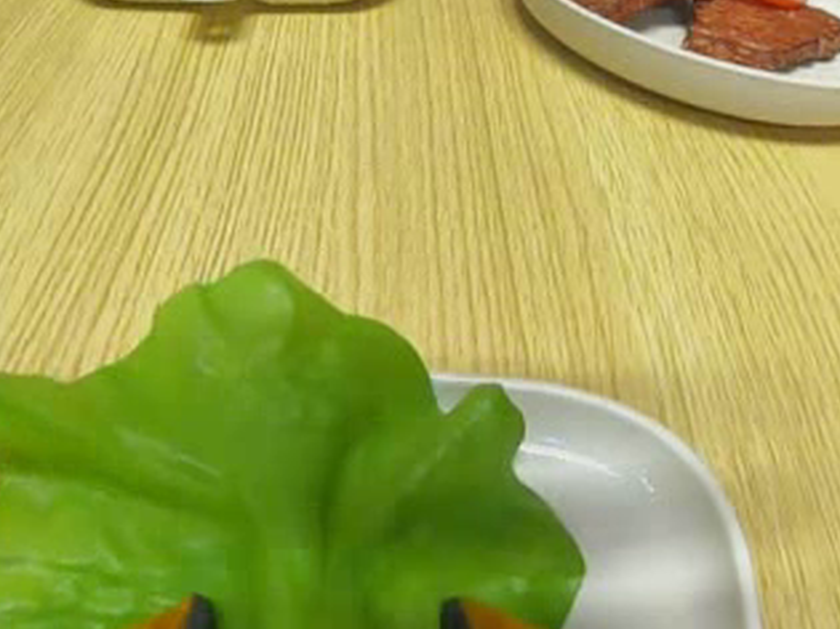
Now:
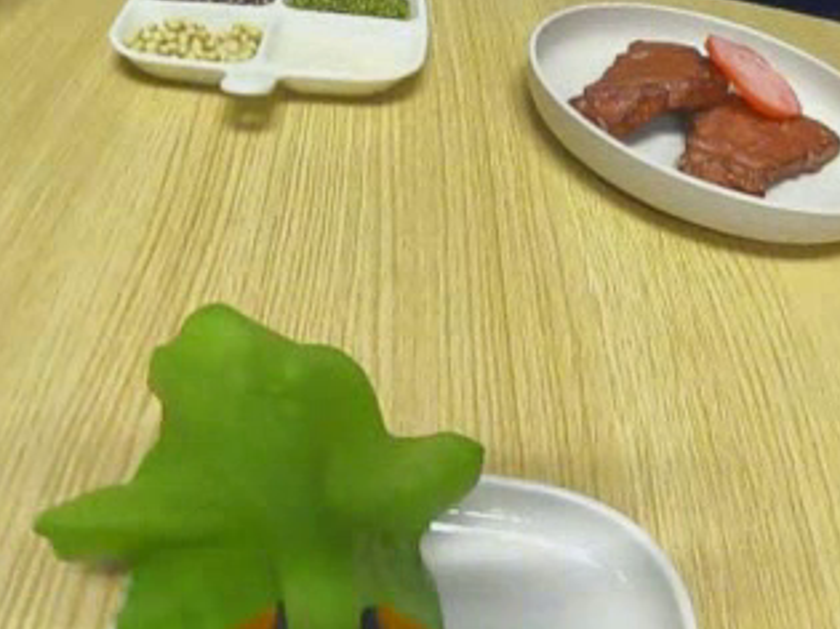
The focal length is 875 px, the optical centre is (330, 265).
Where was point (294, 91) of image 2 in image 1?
[263, 2]
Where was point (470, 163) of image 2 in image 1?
[455, 59]
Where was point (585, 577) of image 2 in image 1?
[614, 493]
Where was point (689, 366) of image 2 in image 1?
[712, 255]
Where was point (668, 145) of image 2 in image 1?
[667, 33]
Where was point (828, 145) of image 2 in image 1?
[838, 32]
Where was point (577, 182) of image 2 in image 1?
[571, 72]
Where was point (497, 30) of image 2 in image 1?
out of view
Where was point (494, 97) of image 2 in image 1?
out of view
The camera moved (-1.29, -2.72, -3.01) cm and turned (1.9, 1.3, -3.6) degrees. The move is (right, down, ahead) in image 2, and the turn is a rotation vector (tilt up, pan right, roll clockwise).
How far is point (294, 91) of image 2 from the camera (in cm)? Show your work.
Match in image 1: (263, 2)
Lens distortion: too large to triangulate
Depth ≈ 40.9 cm
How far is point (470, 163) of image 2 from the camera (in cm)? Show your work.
Match in image 1: (455, 59)
Lens distortion: too large to triangulate
Depth ≈ 36.6 cm
